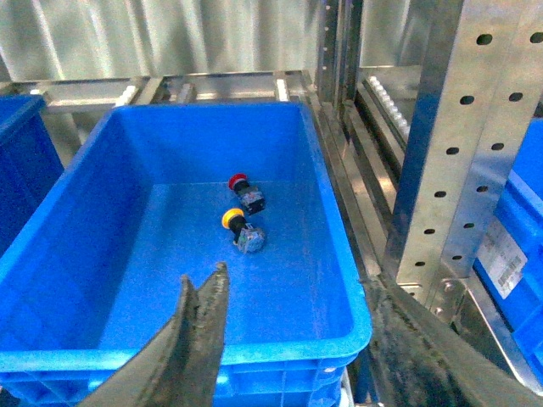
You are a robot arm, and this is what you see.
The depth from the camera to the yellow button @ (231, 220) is 560 mm.
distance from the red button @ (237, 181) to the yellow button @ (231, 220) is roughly 98 mm
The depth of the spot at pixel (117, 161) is 575 mm.
